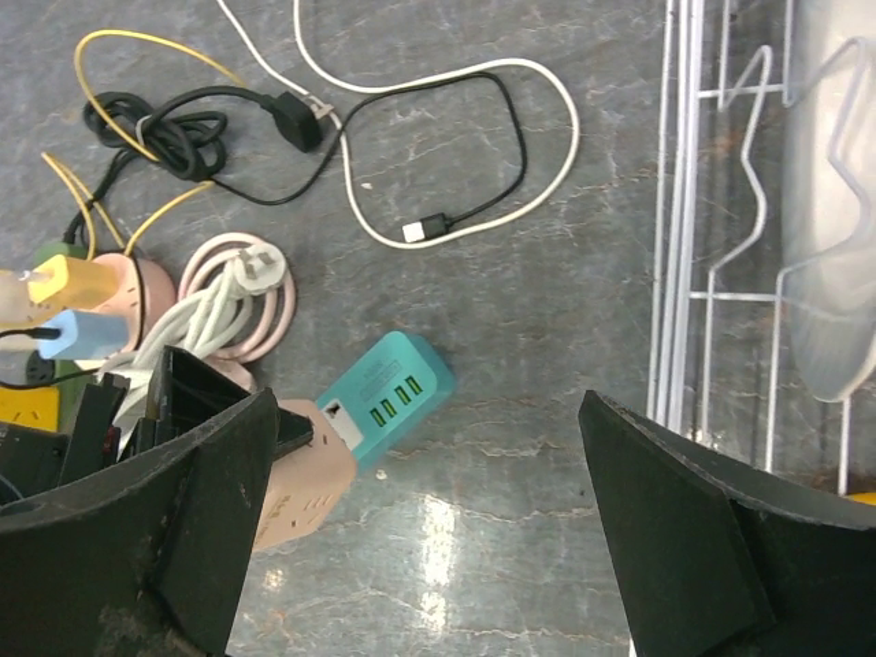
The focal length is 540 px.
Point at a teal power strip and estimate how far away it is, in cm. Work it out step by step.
Position in the image: (400, 382)
Edge pixels: (356, 363), (412, 426)
Apparent size = √((412 − 356)² + (426 − 363)²) = 84 px
Real size ≈ 5.3 cm
Distance = focal length × real size / apparent size = 540 × 5.3 / 84 = 34.1 cm
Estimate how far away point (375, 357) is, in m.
0.336
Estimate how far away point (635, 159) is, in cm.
31.9
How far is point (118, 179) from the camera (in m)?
0.486
